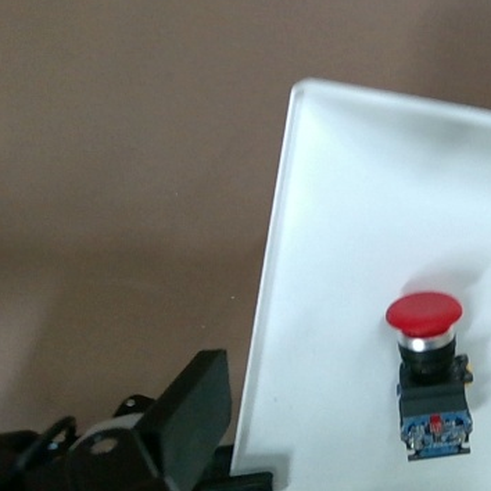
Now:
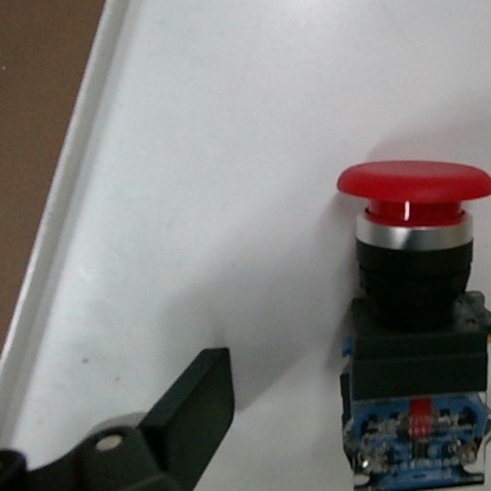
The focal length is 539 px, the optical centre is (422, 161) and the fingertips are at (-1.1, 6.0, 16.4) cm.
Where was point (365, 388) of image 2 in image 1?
[408, 412]
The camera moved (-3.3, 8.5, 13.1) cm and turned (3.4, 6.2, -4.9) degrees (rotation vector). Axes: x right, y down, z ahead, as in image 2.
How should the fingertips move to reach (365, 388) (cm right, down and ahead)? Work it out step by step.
In image 1: (408, 412)
Lens distortion: small
Without the rotation = (408, 412) rotated by (-3.4, -6.2, 4.9) degrees = (324, 450)
Shift in y = 450 - 388 = 62 px
Pixels from centre = 450 - 161 = 289 px
Depth = (focal length · move down - pixels from centre · move ahead) / shift = (539 · 8.5 - 289 · 13.1) / 62 = (4581.5 - 3785.9) / 62 = 795.6 / 62 = 12.8 cm
Right of the camera = (x - centre x) · depth / focal length = (365 - 422) · 12.8 / 539 = -1.4 cm
Down from the camera = (y - centre y) · depth / focal length = (388 - 161) · 12.8 / 539 = 5.4 cm
Offset = (right, down, depth) - fingertips = (-1.4, 5.4, 12.8) - (-1.1, 6.0, 16.4) = (-0.3, -0.6, -3.6) cm
Would the fingertips close on that exact spot? maybe
